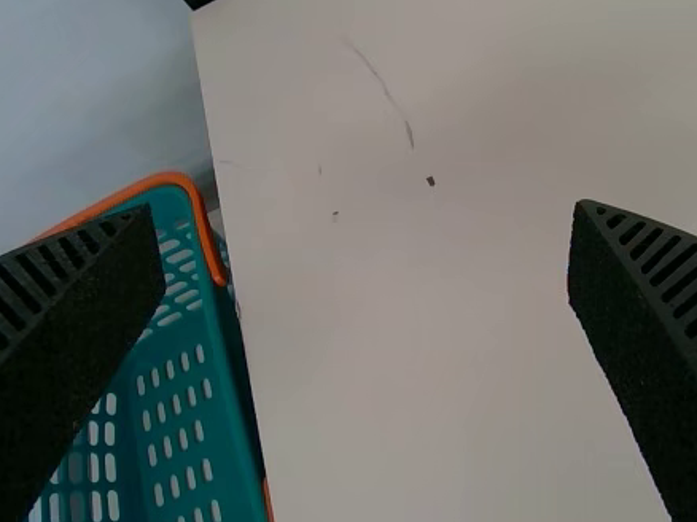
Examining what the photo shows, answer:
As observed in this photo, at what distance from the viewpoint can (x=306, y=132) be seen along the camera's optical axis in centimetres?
38.6

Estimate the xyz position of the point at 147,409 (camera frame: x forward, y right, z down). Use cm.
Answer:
(64.0, -19.6, 14.5)

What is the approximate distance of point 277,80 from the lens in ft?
1.346

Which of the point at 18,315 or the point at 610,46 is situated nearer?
the point at 18,315

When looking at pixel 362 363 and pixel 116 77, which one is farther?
pixel 116 77

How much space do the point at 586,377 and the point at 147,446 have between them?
1.553ft

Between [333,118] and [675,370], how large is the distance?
321 mm

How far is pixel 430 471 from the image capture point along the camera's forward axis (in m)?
0.291

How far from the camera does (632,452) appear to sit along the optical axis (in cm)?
26.0

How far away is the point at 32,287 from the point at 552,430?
0.770 feet

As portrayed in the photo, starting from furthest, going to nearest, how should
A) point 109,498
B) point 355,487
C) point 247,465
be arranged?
1. point 109,498
2. point 247,465
3. point 355,487

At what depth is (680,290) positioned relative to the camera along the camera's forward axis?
9.0 centimetres

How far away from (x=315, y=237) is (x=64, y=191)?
43.5 centimetres

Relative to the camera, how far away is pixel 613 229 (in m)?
0.107

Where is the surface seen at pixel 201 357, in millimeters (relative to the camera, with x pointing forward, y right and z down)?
(633, -143, 93)

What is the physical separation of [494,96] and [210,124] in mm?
191

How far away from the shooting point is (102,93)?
1.890 feet

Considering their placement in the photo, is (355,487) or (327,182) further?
(327,182)

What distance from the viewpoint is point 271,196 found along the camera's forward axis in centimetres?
38.0

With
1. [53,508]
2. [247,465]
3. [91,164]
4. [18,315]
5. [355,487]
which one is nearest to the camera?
[18,315]

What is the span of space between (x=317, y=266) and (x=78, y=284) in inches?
9.75

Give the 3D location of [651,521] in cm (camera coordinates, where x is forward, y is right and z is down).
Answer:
(25.0, 12.4, 10.6)

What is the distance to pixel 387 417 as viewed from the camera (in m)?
0.308
